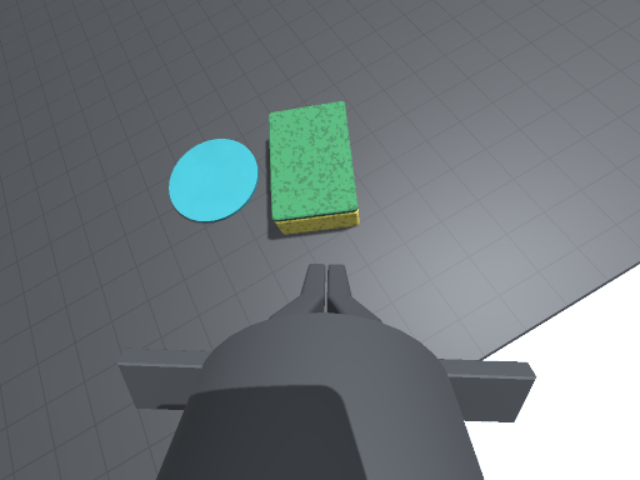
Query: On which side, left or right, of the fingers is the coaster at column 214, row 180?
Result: Left.
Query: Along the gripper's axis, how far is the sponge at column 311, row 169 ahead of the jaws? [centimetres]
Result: About 15.4 cm.
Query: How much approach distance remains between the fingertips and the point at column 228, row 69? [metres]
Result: About 0.302 m.
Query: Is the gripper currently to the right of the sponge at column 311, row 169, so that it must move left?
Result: Yep.
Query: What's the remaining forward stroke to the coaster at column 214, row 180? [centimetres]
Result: About 19.2 cm.
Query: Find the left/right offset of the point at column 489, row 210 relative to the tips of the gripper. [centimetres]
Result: 13.2 cm right.
